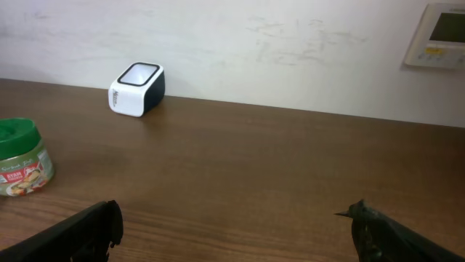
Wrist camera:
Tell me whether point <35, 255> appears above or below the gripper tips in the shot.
Below.
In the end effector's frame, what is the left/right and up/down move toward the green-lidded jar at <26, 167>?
Left 25.9 cm, down 9.4 cm.
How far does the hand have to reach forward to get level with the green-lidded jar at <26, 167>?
17.6 cm.
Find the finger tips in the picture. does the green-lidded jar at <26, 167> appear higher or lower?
Higher.
